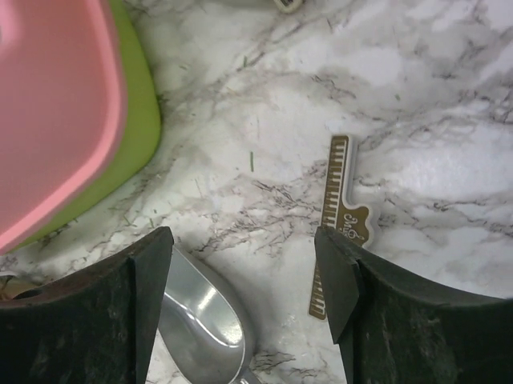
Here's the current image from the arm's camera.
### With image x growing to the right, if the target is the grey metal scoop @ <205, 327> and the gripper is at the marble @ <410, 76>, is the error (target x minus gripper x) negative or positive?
negative

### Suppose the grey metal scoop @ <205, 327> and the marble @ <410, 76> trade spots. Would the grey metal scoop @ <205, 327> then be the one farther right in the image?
yes

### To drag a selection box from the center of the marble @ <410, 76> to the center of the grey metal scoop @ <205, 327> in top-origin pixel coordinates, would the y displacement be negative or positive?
positive

